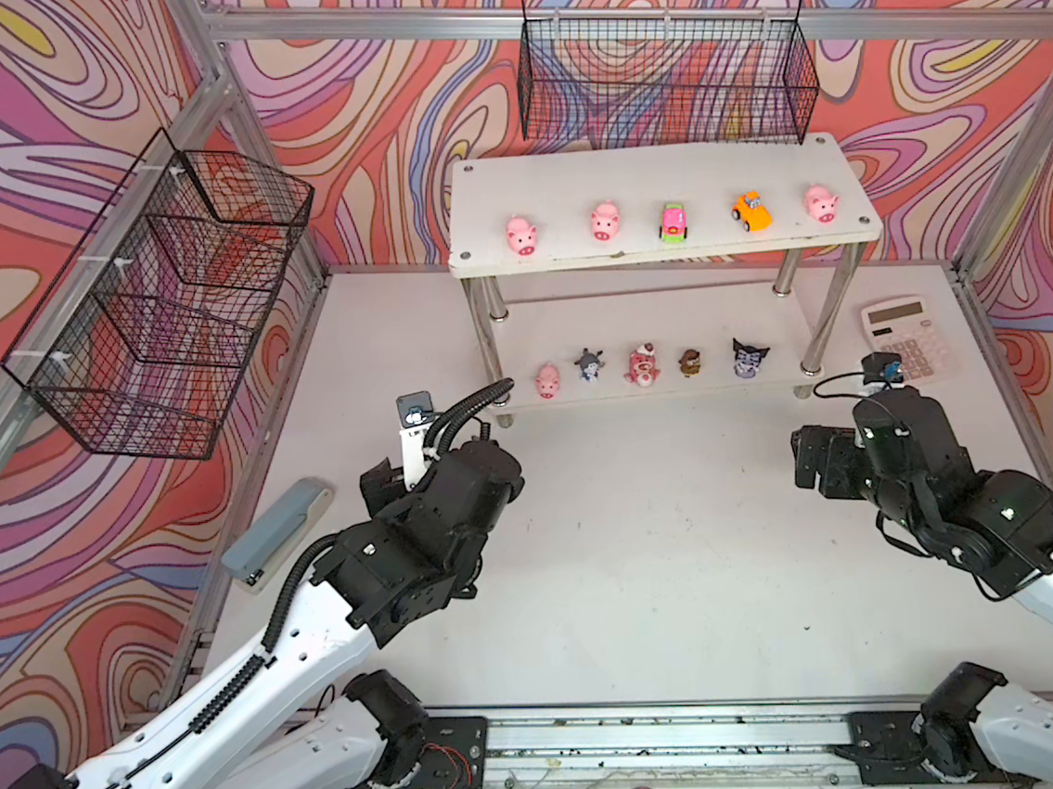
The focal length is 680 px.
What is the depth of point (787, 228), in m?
0.790
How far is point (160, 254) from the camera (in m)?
0.792
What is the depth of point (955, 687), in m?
0.690
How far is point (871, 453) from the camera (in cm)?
58.0
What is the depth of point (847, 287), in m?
0.855
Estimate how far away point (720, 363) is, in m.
1.009
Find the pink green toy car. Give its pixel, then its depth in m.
(673, 229), 0.749 m
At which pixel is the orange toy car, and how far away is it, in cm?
(755, 218), 77.5 cm
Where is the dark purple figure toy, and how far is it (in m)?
(748, 358), 0.962 m
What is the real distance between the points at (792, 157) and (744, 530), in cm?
50.0
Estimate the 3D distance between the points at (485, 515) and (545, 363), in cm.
43.8
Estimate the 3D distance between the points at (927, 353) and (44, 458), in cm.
114.7
